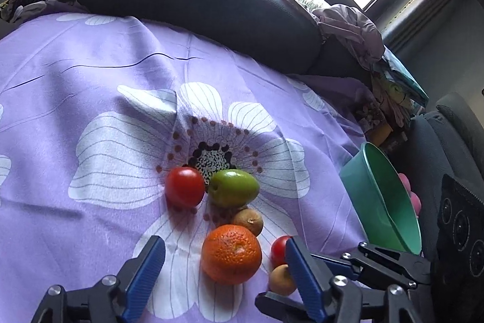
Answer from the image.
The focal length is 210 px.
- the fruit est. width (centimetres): 4.0
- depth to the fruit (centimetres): 12.3
